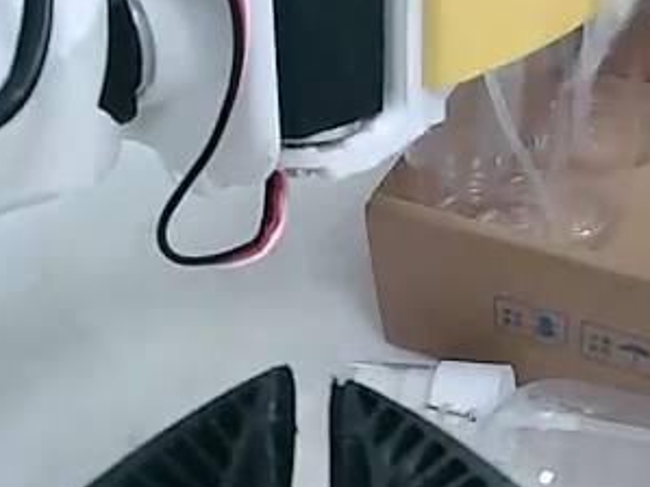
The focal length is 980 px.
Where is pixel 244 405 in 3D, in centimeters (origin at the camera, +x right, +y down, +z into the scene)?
(-1.1, 2.1, 12.9)

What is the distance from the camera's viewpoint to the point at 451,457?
0.385 feet

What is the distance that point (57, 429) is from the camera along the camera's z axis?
1.004ft

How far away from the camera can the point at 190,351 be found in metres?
0.327

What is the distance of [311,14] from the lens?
188mm

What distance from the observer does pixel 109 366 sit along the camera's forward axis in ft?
1.061

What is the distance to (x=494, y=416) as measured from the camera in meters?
0.277

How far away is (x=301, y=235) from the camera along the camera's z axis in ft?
1.206

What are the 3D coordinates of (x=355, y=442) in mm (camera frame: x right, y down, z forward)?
(4, 26, 126)

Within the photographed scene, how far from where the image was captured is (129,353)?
327mm

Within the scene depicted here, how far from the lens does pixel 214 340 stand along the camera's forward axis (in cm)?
32.9

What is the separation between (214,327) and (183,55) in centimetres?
15.6

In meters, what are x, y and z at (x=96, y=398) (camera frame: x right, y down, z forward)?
(-0.072, 0.049, 0.314)
